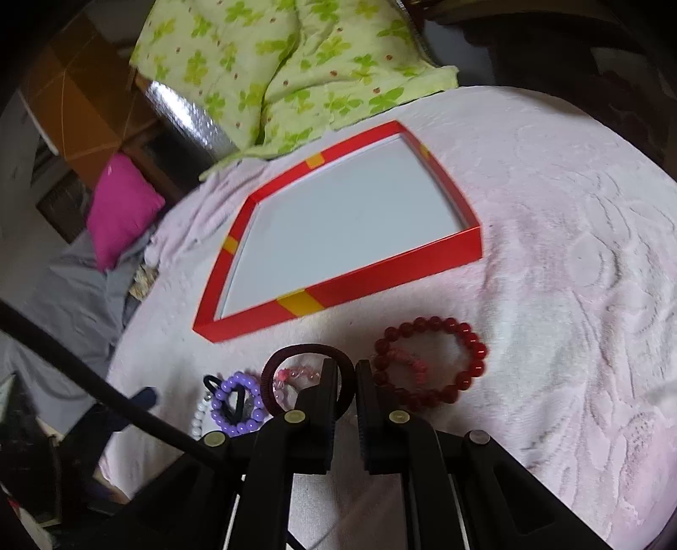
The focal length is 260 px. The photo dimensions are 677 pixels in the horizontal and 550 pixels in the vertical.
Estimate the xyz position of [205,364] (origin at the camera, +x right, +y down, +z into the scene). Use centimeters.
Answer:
(-15.0, 7.3, 24.8)

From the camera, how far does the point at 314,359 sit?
6.86 inches

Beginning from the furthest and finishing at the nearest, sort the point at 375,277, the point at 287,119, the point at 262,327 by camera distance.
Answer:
the point at 287,119 > the point at 262,327 > the point at 375,277

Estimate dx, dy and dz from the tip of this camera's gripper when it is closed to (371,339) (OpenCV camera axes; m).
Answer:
(0.017, -0.009, 0.039)

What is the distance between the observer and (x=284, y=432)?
0.071 metres

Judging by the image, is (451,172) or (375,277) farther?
(451,172)

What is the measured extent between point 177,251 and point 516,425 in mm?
771

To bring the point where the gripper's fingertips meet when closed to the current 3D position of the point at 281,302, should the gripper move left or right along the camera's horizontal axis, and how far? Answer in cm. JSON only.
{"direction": "left", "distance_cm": 4.7}

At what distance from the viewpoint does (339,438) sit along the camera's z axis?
139 millimetres

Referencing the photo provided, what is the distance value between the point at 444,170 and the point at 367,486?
23.3 cm

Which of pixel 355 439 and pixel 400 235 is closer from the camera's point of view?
pixel 355 439

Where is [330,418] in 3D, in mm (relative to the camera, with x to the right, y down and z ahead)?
(-4, 41, 82)

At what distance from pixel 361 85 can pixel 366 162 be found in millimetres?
465

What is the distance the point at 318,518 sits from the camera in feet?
0.373

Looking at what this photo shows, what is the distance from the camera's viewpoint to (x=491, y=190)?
0.633 feet

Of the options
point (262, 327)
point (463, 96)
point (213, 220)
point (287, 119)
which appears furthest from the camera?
point (287, 119)

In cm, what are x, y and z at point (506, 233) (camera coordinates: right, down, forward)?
(12.3, -4.8, 16.4)

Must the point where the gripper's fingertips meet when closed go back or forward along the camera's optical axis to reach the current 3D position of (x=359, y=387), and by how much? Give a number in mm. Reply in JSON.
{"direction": "back", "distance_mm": 29}

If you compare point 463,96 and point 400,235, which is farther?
point 463,96

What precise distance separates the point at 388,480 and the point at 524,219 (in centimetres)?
20.5

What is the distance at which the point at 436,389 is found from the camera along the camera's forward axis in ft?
0.418

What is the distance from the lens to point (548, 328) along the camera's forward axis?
114mm

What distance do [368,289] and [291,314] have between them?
0.065 meters

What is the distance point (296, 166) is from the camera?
1.176 feet

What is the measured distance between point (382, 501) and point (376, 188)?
274 millimetres

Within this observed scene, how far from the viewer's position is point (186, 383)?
0.816 feet

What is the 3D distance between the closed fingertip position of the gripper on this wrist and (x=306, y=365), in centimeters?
5.1
